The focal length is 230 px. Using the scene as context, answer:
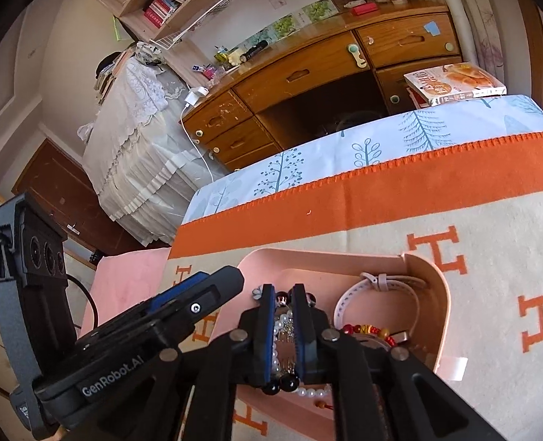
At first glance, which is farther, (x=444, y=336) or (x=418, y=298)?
(x=418, y=298)

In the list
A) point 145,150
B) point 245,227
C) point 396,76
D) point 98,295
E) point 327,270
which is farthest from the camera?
point 98,295

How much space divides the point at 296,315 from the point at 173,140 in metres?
1.18

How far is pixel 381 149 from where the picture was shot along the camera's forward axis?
9.44 inches

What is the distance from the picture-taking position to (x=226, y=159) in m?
1.12

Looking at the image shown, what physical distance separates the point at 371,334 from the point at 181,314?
0.374 feet

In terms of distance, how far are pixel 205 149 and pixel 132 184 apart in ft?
1.97

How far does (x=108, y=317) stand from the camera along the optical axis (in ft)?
2.70

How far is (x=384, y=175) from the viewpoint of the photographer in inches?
8.55

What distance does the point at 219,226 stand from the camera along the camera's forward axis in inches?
13.72

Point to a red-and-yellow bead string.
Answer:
[370, 332]

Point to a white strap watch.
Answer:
(378, 284)

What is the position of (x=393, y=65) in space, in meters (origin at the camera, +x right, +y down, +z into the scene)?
(0.389, -0.520, 0.537)

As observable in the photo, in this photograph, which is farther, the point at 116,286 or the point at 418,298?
the point at 116,286

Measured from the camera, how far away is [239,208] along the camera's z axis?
343 millimetres

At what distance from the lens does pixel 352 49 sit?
532 mm

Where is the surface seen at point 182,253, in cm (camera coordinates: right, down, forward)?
(-16.0, 5.7, 38.2)

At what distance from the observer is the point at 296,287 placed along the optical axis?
11.4cm

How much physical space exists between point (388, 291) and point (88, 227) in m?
3.40
